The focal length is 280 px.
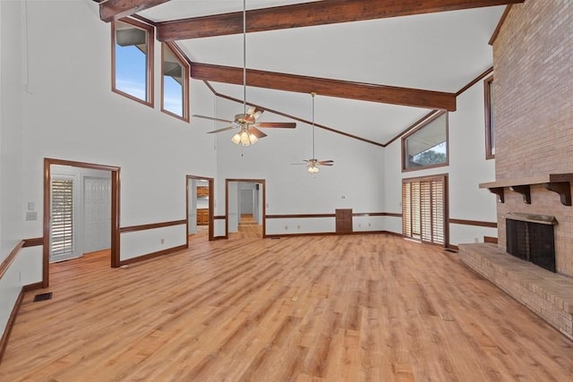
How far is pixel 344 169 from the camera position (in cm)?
997

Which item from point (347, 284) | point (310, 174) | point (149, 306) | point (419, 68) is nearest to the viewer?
point (149, 306)

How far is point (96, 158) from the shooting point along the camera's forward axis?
189 inches

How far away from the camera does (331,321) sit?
116 inches

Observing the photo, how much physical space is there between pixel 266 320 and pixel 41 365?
1.86m

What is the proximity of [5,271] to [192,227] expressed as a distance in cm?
759

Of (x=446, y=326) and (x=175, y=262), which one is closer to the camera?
(x=446, y=326)

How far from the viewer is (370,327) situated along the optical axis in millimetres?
2812

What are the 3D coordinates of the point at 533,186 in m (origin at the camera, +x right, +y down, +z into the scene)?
(3.35, -0.06, 3.83)

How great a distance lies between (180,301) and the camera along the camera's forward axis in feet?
11.7

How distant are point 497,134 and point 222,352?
17.6 ft

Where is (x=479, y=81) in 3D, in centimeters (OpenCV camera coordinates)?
(401, -227, 585)

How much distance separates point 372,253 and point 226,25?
5632 millimetres

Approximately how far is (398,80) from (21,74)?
636cm

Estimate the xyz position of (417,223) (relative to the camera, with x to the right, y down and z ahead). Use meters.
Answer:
(3.89, 0.96, 8.34)

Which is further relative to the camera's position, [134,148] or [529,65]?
[134,148]

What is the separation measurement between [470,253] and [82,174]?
807 cm

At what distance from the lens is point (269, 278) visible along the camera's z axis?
4543mm

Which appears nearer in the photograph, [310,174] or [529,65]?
[529,65]

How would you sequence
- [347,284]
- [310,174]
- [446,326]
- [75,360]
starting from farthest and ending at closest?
[310,174]
[347,284]
[446,326]
[75,360]

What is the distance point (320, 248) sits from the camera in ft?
24.2

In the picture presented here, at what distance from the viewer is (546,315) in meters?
2.87

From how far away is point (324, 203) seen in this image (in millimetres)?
9766
